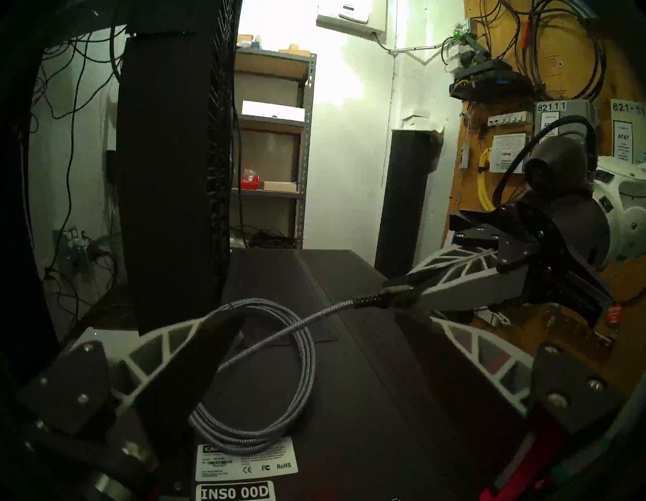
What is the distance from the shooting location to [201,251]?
15.08 inches

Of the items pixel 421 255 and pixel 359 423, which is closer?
pixel 359 423

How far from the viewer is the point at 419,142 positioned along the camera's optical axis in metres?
1.489

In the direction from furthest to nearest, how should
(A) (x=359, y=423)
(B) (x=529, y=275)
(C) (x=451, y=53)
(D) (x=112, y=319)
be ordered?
(C) (x=451, y=53), (D) (x=112, y=319), (A) (x=359, y=423), (B) (x=529, y=275)

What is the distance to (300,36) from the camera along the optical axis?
1402mm

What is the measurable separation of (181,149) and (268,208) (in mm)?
1341

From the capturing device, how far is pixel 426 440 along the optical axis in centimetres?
17.4

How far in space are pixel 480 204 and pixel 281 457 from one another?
137.9cm

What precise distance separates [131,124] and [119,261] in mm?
1482

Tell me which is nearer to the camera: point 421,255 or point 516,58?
point 516,58

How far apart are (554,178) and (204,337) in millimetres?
237

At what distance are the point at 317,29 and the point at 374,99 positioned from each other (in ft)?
1.991

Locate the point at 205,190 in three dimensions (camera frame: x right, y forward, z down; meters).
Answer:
(-0.176, 0.359, -0.088)

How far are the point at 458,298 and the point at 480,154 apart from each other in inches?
52.53

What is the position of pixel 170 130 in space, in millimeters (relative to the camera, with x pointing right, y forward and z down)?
(-216, 321, -168)

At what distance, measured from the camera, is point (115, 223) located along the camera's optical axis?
4.506 ft

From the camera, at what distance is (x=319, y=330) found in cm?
31.8

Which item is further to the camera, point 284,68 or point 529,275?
point 284,68

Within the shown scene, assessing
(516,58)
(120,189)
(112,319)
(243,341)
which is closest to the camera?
(243,341)

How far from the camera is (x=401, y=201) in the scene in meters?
1.616

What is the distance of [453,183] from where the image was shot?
4.468 ft

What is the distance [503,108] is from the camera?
98.7 centimetres

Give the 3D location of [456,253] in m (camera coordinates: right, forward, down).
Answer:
(0.109, 0.191, 0.004)
